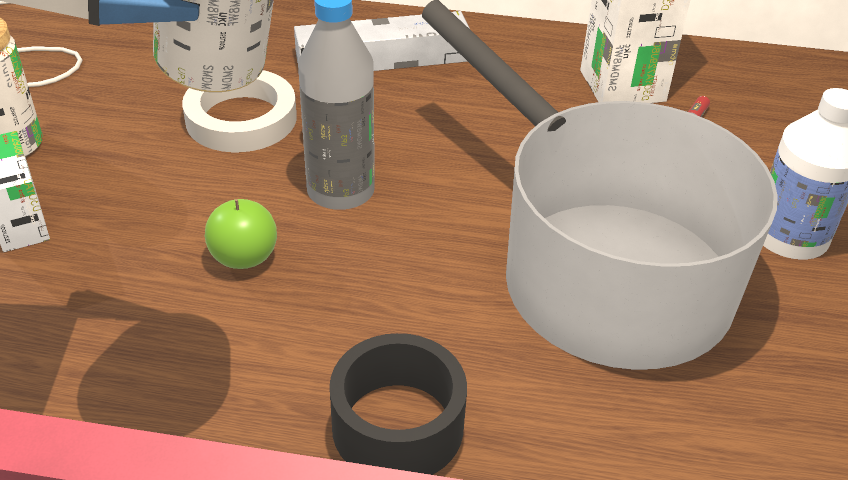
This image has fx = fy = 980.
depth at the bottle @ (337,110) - 81 cm
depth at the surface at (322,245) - 85 cm
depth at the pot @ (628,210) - 89 cm
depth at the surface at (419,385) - 74 cm
